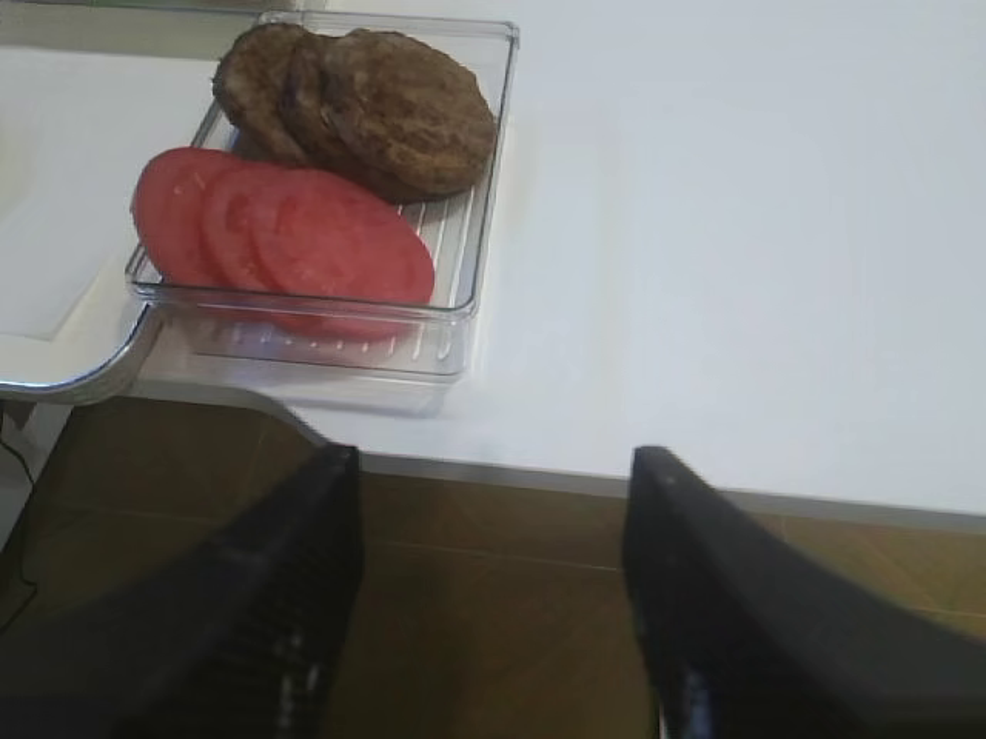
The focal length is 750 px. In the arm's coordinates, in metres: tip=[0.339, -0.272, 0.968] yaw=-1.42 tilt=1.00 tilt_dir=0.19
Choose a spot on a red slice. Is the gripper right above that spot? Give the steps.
Red slice: pixel (165, 208)
Going straight down, the gripper lands at: (518, 694)
Offset right in the image ≈ -0.131 m
Offset up in the image ≈ 0.162 m
Image right, in the arm's axes = (cos(yaw), sin(yaw)) = (cos(-1.42), sin(-1.42)) = (0.150, -0.989)
Image up, in the arm's axes = (-sin(yaw), cos(yaw)) = (0.989, 0.150)
Move = offset right * image right + offset up * image up = -0.131 * (0.150, -0.989) + 0.162 * (0.989, 0.150) = (0.141, 0.154) m
Target = tip + move = (0.339, -0.272) + (0.141, 0.154) = (0.480, -0.118) m
Distance to move = sqrt(0.141^2 + 0.154^2) = 0.209 m
Lined up (within 0.02 m)? 0.209 >= 0.02, so no
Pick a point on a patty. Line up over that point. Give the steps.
Patty: pixel (405, 107)
Going straight down, the gripper lands at: (518, 694)
Offset right in the image ≈ -0.049 m
Offset up in the image ≈ 0.250 m
Image right, in the arm's axes = (cos(yaw), sin(yaw)) = (cos(-1.42), sin(-1.42)) = (0.150, -0.989)
Image up, in the arm's axes = (-sin(yaw), cos(yaw)) = (0.989, 0.150)
Move = offset right * image right + offset up * image up = -0.049 * (0.150, -0.989) + 0.250 * (0.989, 0.150) = (0.240, 0.086) m
Target = tip + move = (0.339, -0.272) + (0.240, 0.086) = (0.579, -0.186) m
Distance to move = sqrt(0.240^2 + 0.086^2) = 0.255 m
Already lined up (within 0.02 m)? 0.255 >= 0.02, so no
